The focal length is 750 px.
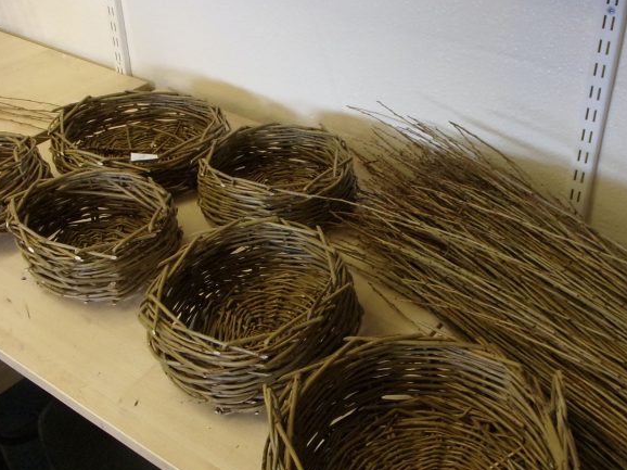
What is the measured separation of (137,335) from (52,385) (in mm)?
142

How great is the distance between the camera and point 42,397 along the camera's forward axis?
2.14 metres

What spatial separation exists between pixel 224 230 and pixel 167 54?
76 cm

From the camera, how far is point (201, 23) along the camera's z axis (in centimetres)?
167

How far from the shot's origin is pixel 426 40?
1.32 meters

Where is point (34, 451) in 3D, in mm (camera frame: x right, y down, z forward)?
(-714, 554, 1974)

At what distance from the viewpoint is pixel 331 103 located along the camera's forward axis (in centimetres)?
154

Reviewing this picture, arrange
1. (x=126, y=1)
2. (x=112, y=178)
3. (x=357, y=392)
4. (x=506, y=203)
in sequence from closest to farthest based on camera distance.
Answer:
(x=357, y=392) → (x=506, y=203) → (x=112, y=178) → (x=126, y=1)

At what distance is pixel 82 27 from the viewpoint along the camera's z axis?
77.1 inches

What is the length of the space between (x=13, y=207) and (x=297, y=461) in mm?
716

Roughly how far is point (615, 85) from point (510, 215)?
0.27 metres

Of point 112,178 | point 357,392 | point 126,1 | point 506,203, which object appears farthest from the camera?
point 126,1

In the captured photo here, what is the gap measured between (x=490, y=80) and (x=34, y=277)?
32.5 inches

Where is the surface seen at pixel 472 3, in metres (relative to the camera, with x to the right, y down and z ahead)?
(0.26, -0.38, 1.23)

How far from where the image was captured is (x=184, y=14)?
5.54ft

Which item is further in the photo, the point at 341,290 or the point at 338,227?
the point at 338,227

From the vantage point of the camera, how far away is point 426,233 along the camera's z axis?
116cm

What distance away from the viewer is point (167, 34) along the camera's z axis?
1757 mm

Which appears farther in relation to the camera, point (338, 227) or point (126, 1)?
point (126, 1)

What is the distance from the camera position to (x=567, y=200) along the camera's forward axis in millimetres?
1278

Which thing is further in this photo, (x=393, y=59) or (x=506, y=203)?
(x=393, y=59)

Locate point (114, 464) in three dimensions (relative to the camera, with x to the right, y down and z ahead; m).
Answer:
(-0.35, 0.40, 1.35)

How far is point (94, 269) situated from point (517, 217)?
640mm
